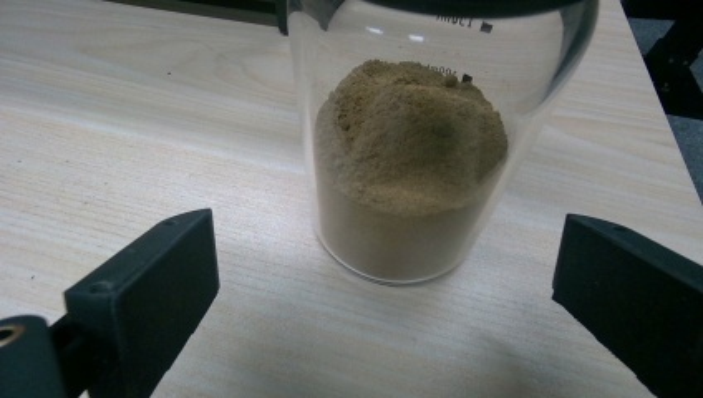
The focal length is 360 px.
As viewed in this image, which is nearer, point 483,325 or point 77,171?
point 483,325

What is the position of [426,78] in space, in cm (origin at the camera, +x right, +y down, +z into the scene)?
(1.8, -2.8, 8.4)

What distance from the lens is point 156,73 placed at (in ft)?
0.841

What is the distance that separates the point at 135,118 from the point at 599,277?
9.79 inches

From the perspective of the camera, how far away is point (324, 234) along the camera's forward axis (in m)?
0.157

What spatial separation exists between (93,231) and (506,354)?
0.629 feet

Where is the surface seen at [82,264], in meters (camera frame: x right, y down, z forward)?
(-0.120, 0.029, 0.159)

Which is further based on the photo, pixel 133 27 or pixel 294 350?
pixel 133 27

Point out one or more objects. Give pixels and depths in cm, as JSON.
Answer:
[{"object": "brown powder", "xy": [410, 166], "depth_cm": 10.0}]

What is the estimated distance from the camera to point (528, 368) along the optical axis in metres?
0.137

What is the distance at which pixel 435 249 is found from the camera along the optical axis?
0.441 feet

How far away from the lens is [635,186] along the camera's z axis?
0.650ft

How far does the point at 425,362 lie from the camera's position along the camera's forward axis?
0.451ft

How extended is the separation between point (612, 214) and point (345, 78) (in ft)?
0.563

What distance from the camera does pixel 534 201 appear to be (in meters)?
0.189

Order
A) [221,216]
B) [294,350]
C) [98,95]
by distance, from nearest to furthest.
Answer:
[294,350]
[221,216]
[98,95]

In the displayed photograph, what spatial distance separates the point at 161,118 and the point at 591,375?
25.7 cm

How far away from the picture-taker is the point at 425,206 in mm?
112
